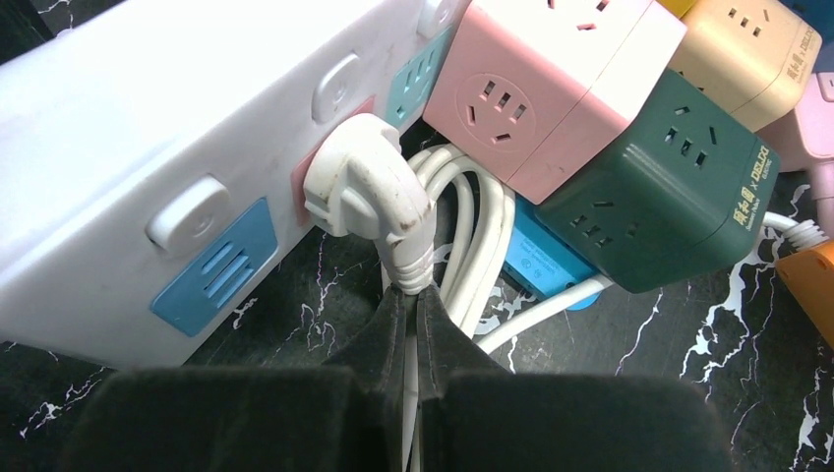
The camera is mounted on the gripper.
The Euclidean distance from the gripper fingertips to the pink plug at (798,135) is 21.2 centimetres.
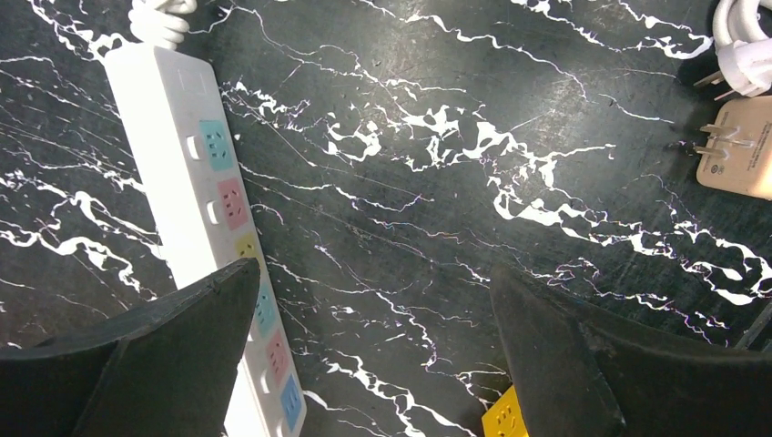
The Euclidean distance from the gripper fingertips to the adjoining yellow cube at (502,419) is 22.9 centimetres.
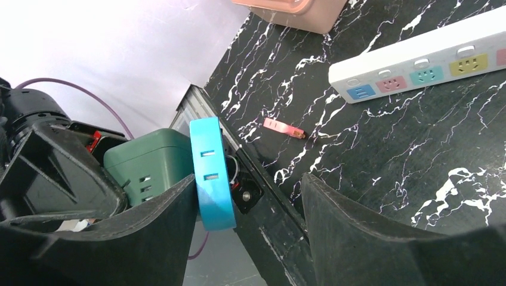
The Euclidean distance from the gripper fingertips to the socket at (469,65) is 32.2 centimetres.
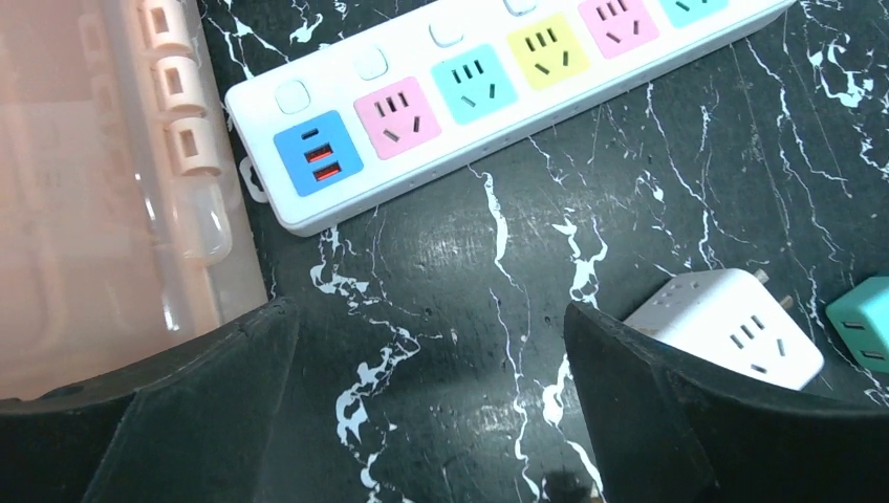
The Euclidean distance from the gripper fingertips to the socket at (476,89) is 12.7 centimetres.
